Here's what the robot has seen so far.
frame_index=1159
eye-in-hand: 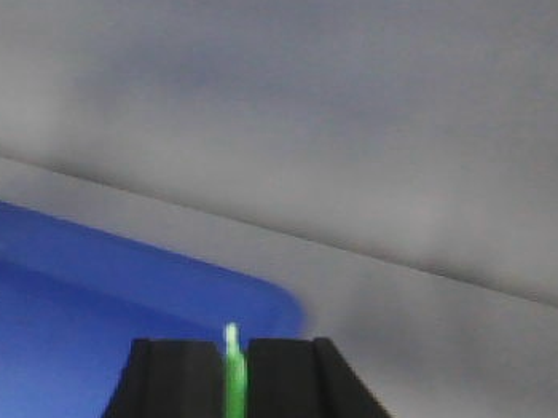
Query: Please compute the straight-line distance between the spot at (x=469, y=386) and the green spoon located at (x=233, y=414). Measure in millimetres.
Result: 415 mm
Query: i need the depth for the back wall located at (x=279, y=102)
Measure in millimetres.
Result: 597 mm
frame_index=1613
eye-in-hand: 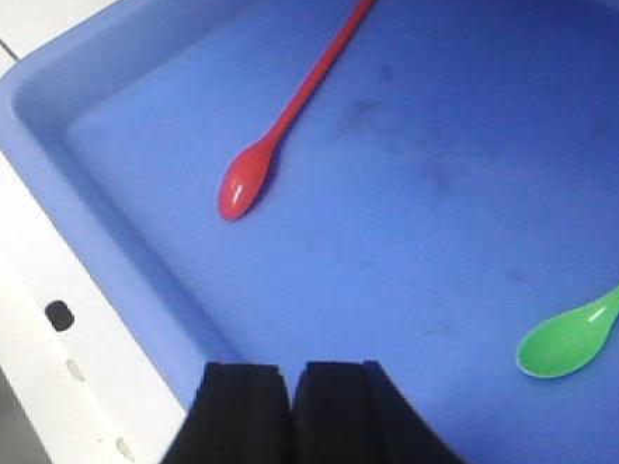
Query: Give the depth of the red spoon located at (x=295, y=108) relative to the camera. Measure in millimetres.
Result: 303 mm
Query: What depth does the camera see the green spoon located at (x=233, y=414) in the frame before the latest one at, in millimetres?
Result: 95 mm
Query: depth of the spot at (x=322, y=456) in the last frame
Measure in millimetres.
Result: 89 mm
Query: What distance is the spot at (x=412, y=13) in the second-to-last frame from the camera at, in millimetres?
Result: 548 mm
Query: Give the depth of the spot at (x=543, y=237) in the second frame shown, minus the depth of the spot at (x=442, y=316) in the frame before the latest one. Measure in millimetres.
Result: -301 mm
